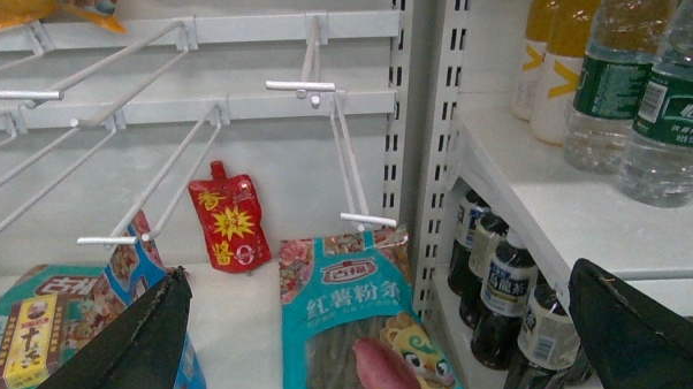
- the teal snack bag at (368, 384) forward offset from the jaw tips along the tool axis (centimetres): 23.2
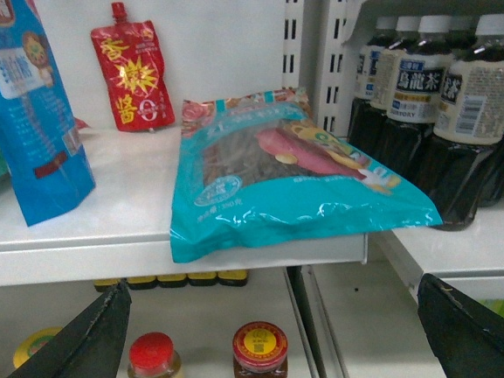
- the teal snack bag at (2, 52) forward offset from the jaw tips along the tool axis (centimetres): 21.6
